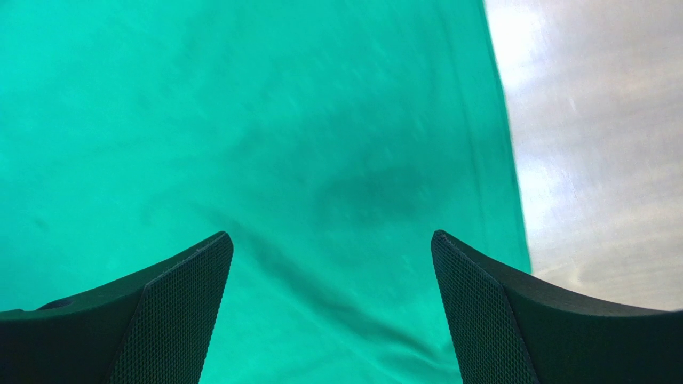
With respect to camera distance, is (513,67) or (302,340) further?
(302,340)

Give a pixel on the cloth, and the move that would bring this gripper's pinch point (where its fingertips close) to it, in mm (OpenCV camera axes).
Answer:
(280,144), offset (-35, -53, 80)

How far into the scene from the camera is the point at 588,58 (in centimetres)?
18.7

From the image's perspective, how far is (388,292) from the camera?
0.804 ft

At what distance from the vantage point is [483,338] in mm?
96

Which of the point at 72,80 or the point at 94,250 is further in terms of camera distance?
the point at 94,250

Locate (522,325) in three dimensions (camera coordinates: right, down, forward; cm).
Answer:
(3.9, 2.9, 7.5)

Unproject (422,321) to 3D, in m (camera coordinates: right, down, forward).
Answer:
(0.057, 0.091, 0.246)

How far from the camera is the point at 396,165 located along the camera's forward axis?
0.722ft

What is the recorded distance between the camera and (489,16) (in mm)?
191

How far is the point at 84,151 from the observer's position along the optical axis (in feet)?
0.852

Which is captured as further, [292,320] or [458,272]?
[292,320]

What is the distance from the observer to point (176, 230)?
26.3 centimetres

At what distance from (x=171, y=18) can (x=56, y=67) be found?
99 mm

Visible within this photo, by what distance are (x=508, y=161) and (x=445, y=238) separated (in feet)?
0.334

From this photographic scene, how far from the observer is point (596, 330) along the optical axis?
0.173 ft

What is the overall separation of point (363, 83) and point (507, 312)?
16.2 centimetres

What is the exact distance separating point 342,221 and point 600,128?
0.529ft
